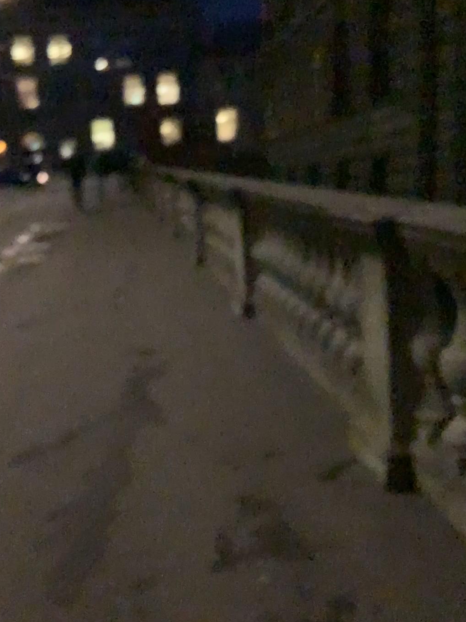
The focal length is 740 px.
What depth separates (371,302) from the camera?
119 inches

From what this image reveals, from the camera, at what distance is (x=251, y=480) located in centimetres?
307

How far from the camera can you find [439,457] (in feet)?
8.63

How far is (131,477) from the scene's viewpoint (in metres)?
3.22

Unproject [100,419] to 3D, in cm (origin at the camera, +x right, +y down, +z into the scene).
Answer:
(-71, 58, 398)

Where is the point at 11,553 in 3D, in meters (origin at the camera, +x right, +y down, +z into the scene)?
(-0.80, 0.87, 2.66)

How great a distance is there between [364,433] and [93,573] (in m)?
1.40

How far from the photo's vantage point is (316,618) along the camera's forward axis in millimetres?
2130

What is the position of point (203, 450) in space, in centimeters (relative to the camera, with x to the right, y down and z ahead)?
(-14, 65, 344)

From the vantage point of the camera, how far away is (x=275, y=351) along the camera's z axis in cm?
487

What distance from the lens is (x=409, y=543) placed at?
247 centimetres

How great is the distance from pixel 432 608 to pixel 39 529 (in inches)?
58.5

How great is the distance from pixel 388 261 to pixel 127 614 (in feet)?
5.07

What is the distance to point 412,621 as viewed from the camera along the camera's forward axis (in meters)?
2.07

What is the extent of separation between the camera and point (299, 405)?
3860 mm
